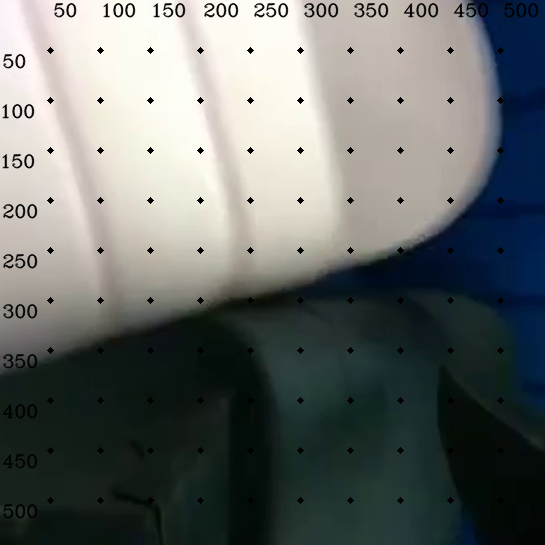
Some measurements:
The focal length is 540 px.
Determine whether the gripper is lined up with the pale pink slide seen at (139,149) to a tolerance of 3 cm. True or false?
false
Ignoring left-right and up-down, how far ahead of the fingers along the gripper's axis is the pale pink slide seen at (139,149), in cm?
0.8 cm
